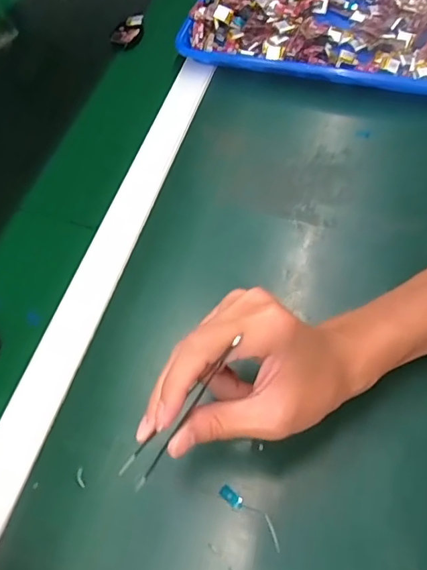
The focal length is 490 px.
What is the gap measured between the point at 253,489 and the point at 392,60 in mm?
467

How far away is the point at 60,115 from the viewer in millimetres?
1539

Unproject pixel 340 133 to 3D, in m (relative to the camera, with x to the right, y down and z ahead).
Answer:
(0.133, -0.160, 0.506)

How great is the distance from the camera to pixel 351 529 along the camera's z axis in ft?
1.128

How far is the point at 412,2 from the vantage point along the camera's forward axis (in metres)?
0.570

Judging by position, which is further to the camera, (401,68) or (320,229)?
(401,68)

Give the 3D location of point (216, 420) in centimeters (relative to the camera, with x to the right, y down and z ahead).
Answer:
(0.2, 7.6, 29.7)

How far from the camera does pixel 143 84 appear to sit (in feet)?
2.106

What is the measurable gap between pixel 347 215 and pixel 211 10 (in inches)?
12.48

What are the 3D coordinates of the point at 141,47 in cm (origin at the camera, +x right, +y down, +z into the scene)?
(-9.3, -30.7, 60.1)

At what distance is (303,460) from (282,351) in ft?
0.388

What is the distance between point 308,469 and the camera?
365mm

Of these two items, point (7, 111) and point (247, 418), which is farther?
point (7, 111)

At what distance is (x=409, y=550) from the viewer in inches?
13.20

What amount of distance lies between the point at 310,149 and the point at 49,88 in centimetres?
125.7

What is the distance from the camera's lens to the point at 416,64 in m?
0.523

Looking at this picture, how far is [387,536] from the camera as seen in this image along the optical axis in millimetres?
340

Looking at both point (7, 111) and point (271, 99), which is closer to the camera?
point (271, 99)

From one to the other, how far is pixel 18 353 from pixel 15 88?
1.281 meters

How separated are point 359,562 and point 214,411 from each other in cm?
13.9

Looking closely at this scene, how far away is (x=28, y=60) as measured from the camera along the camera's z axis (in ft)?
4.600

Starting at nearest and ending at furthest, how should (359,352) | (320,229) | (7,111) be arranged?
1. (359,352)
2. (320,229)
3. (7,111)

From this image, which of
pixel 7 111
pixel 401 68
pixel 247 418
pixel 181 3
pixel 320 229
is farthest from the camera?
pixel 7 111
